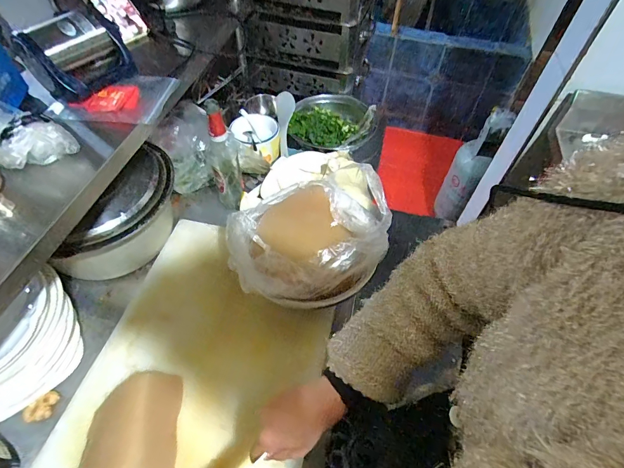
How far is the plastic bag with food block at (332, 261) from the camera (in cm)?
67.8
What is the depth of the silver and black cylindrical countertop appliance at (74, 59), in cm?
58.7
